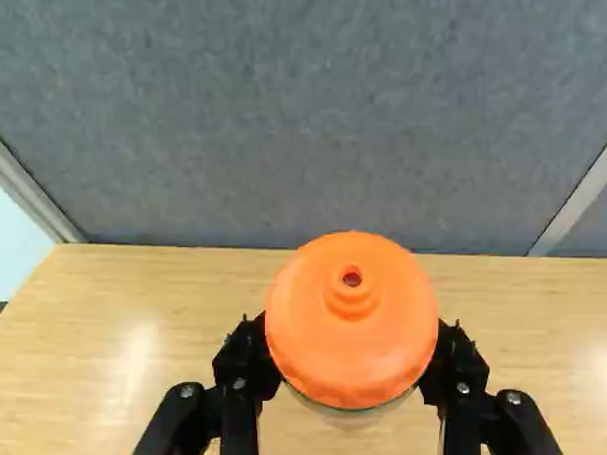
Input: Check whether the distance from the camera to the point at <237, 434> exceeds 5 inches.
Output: No
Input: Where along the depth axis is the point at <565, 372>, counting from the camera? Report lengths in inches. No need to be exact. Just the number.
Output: 14
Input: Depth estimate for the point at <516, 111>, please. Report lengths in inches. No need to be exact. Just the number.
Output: 14
